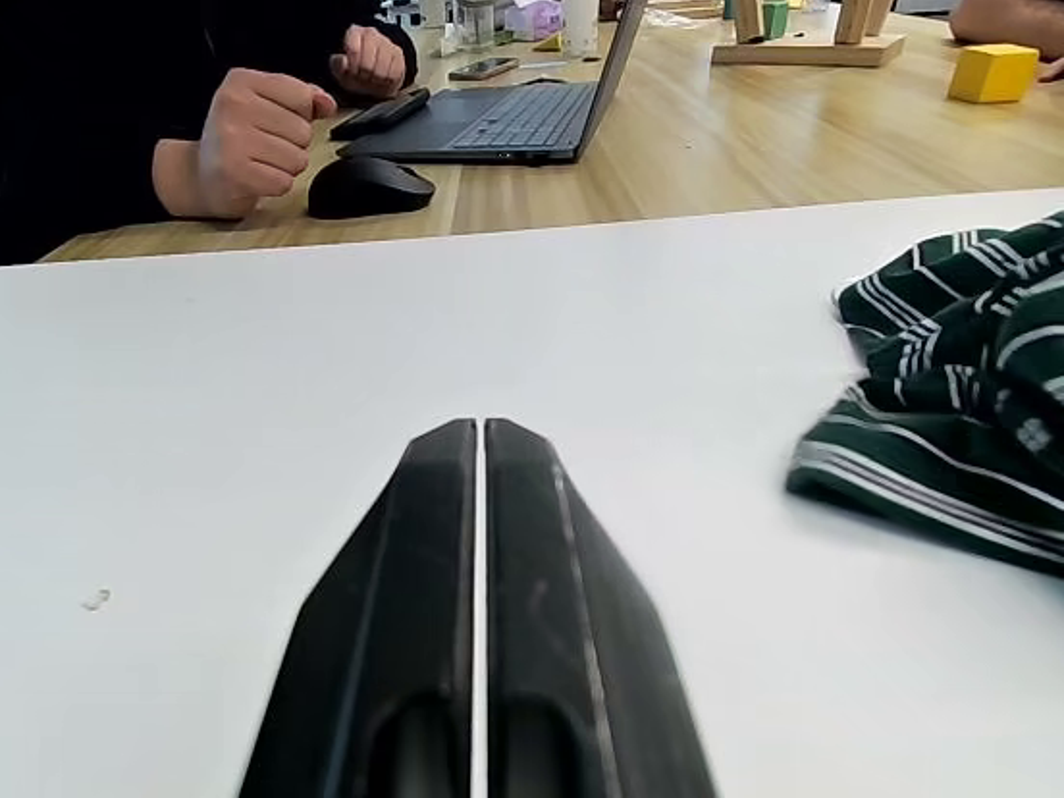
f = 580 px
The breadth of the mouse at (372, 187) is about 43 mm.
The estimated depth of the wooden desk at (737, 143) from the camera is 466 mm.
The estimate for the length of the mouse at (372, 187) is 88 mm.
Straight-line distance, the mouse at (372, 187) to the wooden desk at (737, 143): 292 mm.
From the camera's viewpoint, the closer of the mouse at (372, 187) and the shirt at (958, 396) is the shirt.
